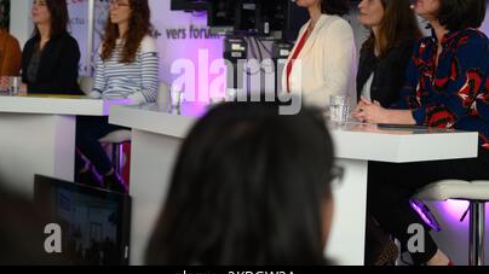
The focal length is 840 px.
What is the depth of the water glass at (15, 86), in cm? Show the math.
Endpoints: (14, 76), (14, 94)
Real size ~ 9.6 cm
Size in the image = 94 - 76 = 18 px
Distance = focal length * real size / size in the image = 840 * 9.6 / 18 = 448.0 cm
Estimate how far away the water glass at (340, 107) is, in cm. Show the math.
Endpoints: (339, 95), (339, 123)
Real size ~ 8.9 cm
Size in the image = 123 - 95 = 28 px
Distance = focal length * real size / size in the image = 840 * 8.9 / 28 = 267.0 cm
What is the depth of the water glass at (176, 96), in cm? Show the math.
Endpoints: (177, 84), (177, 112)
Real size ~ 11.0 cm
Size in the image = 112 - 84 = 28 px
Distance = focal length * real size / size in the image = 840 * 11.0 / 28 = 330.0 cm
